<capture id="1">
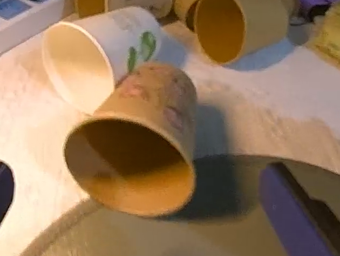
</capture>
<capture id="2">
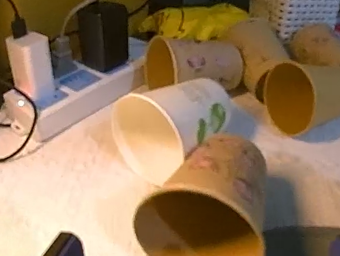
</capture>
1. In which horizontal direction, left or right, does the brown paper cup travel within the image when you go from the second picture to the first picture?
Left.
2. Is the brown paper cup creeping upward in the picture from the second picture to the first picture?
Yes.
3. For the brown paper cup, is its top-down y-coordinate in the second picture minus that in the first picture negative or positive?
Positive.
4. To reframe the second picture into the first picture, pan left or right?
Right.
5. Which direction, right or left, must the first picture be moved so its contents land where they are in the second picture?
Right.
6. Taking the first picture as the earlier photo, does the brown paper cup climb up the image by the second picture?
No.
